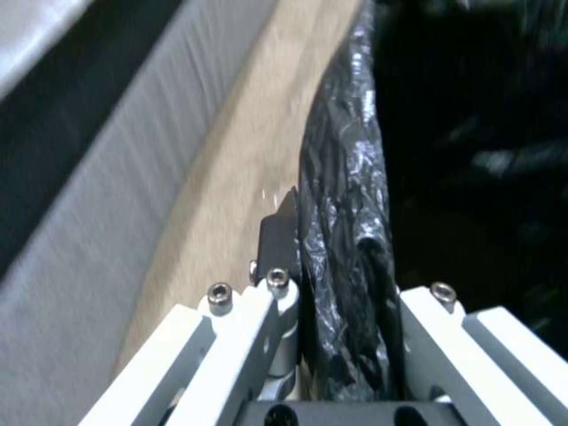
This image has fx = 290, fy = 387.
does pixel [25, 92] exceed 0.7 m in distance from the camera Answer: No.
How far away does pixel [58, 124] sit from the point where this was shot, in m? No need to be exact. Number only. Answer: 0.30
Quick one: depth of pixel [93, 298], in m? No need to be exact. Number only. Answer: 0.36
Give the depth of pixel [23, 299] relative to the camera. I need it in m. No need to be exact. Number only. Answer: 0.28
